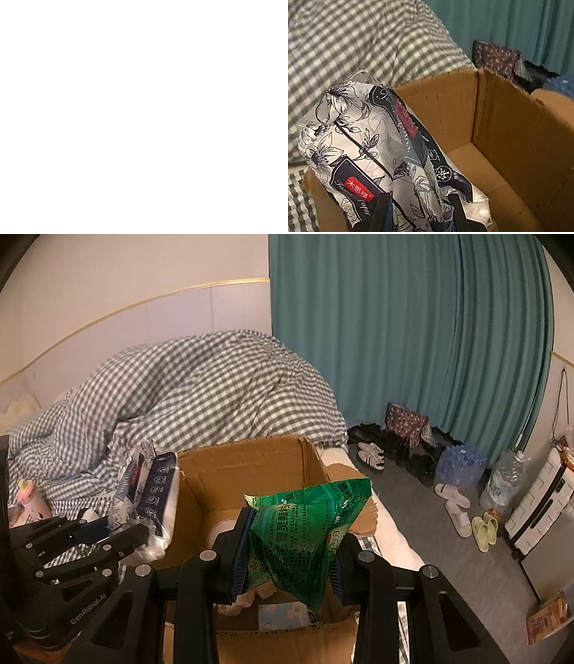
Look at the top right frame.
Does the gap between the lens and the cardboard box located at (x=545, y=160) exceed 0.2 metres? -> Yes.
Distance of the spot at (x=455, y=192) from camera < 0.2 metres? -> Yes.
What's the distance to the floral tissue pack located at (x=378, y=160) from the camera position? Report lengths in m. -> 0.126
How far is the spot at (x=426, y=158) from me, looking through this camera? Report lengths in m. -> 0.128
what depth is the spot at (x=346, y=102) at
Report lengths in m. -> 0.136
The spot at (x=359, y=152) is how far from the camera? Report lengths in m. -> 0.128
